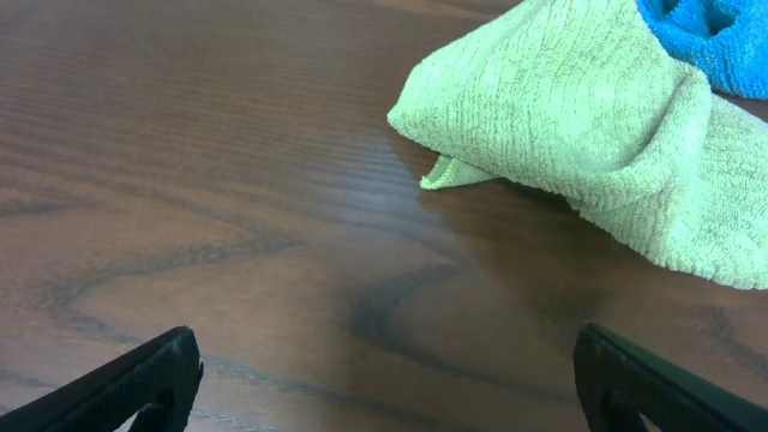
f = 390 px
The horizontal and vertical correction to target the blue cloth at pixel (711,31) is 207 mm right and 75 mm up.
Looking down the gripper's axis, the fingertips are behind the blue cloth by 199 mm.
